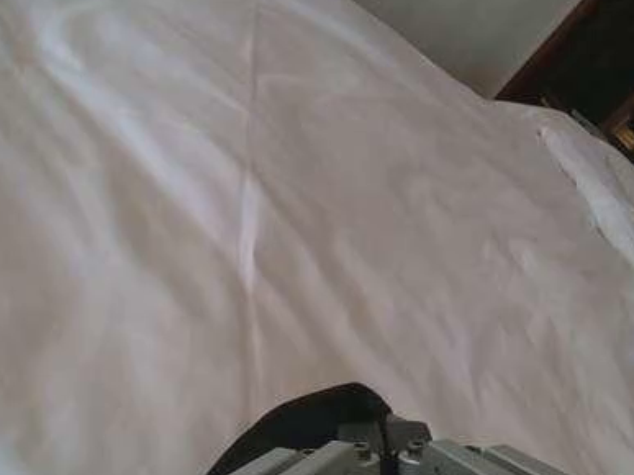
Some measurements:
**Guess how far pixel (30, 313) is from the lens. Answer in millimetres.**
317 mm

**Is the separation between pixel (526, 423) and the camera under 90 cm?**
Yes

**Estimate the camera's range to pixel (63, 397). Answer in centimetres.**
29.1 cm

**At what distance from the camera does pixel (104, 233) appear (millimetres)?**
389 mm

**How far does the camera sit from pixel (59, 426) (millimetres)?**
280 mm

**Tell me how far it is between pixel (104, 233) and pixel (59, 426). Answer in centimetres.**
13.9 cm

